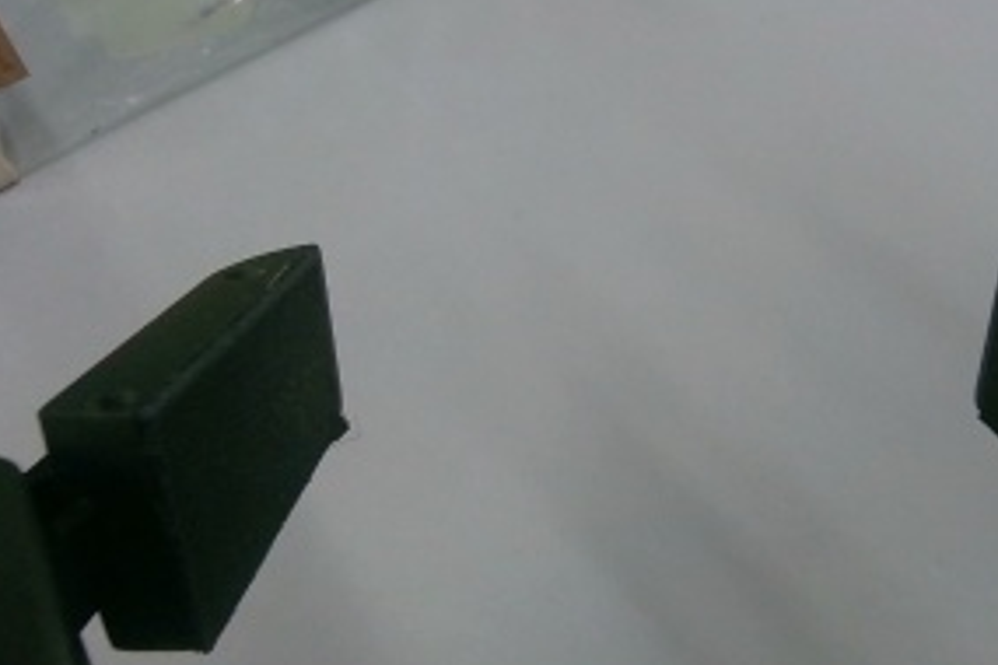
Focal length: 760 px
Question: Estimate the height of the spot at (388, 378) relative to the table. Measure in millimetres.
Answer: 0 millimetres.

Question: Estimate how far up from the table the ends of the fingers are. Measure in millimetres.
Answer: 67 millimetres.

